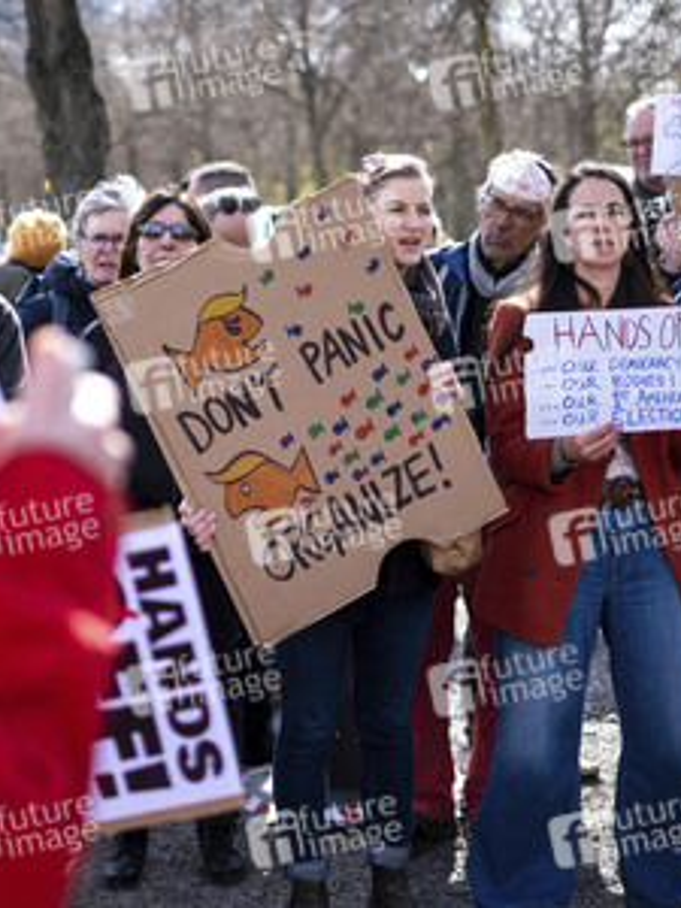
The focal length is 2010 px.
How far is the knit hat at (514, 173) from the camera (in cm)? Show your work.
Opposite edges: (487, 167), (557, 182)
Real size: about 17.8 cm
Apparent size = sqrt((557 - 487)^2 + (182 - 167)^2) = 72 px
Depth = focal length * real size / apparent size = 2010 * 17.8 / 72 = 496.9 cm
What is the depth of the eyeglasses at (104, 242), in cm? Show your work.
Opposite edges: (80, 240), (123, 241)
Real size: about 11.4 cm
Apparent size = sqrt((123 - 80)^2 + (241 - 240)^2) = 43 px
Depth = focal length * real size / apparent size = 2010 * 11.4 / 43 = 532.9 cm
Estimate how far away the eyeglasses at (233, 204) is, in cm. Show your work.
Opposite edges: (213, 203), (260, 207)
Real size: about 13.2 cm
Apparent size = sqrt((260 - 213)^2 + (207 - 203)^2) = 47 px
Depth = focal length * real size / apparent size = 2010 * 13.2 / 47 = 564.5 cm
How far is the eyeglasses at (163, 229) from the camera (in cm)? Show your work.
Opposite edges: (136, 229), (197, 232)
Real size: about 15.1 cm
Apparent size = sqrt((197 - 136)^2 + (232 - 229)^2) = 61 px
Depth = focal length * real size / apparent size = 2010 * 15.1 / 61 = 497.6 cm
